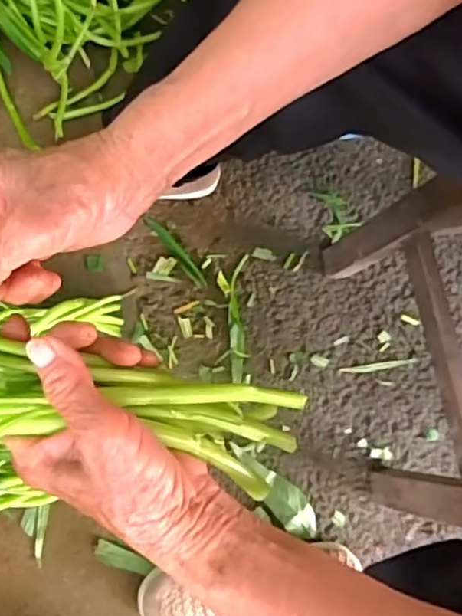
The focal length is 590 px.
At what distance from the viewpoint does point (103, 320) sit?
68.7 cm

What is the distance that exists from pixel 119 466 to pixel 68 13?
26.23 inches

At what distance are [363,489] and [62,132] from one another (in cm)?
55.7

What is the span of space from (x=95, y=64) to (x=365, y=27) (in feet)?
1.94

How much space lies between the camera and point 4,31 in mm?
658

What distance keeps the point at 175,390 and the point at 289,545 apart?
0.265ft

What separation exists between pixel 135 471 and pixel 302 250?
55.0cm

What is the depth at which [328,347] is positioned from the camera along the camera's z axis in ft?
2.48

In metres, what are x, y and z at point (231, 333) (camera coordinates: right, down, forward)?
(-0.008, 0.024, 0.731)

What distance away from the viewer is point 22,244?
0.759 feet

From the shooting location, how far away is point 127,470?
249 mm

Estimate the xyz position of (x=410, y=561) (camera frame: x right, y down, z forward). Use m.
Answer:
(0.099, 0.146, 0.398)

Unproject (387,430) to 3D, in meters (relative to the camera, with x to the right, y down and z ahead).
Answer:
(0.170, 0.133, 0.755)

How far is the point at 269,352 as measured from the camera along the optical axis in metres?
0.74

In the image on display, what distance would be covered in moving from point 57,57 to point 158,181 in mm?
549

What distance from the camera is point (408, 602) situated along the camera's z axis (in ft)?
0.89

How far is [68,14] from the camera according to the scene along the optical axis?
2.317 feet

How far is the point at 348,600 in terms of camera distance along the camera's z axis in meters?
0.26
